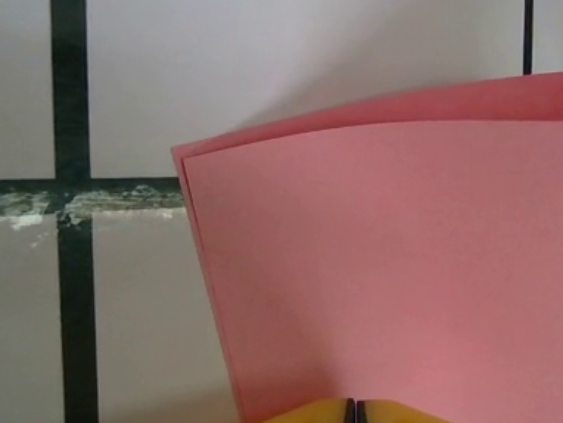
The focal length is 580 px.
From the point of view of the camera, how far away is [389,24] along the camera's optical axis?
0.329ft

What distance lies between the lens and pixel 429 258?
85mm

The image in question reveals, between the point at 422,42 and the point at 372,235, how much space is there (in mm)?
43

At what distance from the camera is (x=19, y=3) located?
2.61 inches

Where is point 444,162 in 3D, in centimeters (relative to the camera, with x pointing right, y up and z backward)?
(2.3, 0.7, -8.1)

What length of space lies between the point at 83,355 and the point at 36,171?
2.2cm

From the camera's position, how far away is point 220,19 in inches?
3.18

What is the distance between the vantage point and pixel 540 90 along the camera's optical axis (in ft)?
0.330

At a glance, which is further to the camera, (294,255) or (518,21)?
(518,21)

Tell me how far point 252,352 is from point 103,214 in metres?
0.029

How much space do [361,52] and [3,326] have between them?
0.216 ft

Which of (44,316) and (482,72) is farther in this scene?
(482,72)

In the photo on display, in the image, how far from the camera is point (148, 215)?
0.076 metres

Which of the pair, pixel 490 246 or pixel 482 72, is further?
pixel 482 72

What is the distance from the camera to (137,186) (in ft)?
0.247

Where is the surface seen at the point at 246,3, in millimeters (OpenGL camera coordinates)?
(-5, 29, -83)

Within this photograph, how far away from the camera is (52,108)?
6.9cm

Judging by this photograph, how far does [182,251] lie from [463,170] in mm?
40

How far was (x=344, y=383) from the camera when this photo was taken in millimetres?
89

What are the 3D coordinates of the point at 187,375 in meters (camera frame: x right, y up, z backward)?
(-0.013, -0.022, -0.081)
